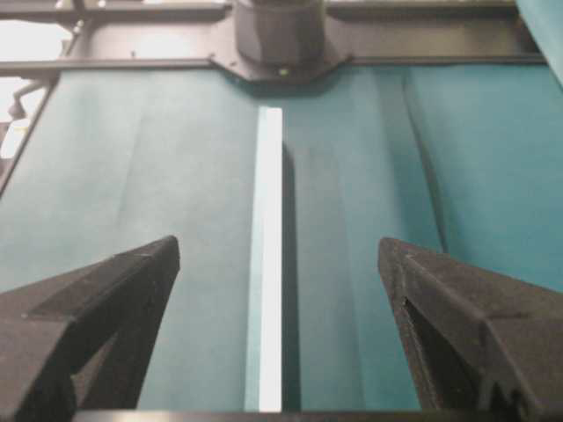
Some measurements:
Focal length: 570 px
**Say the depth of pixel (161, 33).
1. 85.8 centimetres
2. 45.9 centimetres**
1

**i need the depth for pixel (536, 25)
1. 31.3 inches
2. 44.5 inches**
1

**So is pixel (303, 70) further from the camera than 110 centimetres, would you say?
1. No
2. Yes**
1

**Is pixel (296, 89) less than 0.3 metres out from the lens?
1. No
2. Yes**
1

